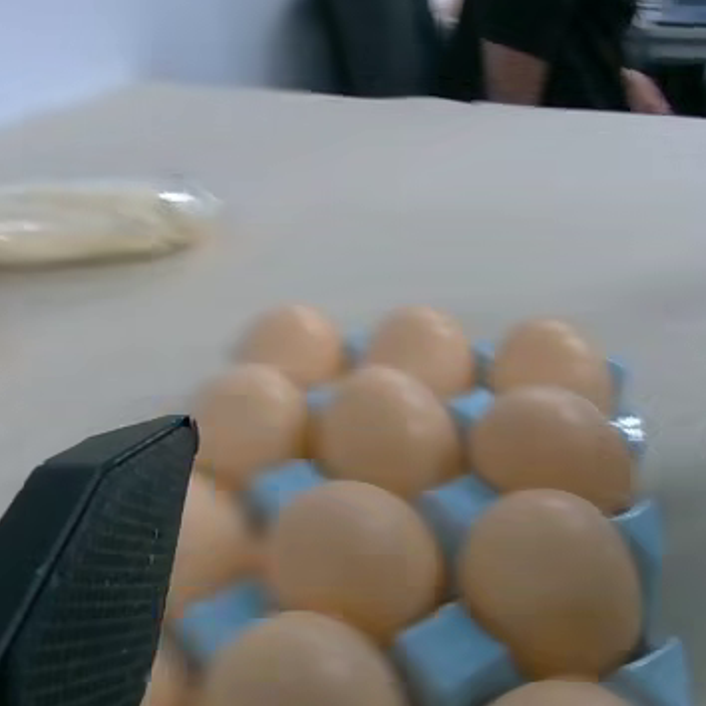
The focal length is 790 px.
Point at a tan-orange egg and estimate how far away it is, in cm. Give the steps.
Location: (551, 583)
Edge pixels: (490, 509), (622, 661)
Span in pixels = sqrt((622 - 490)^2 + (661 - 509)^2) = 201 px
Physical span ≈ 4.5 cm
Depth = focal length * physical span / span in pixels = 790 * 4.5 / 201 = 17.7 cm
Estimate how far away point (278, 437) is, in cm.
22.6
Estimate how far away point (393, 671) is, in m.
0.161
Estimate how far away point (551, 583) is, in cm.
17.4
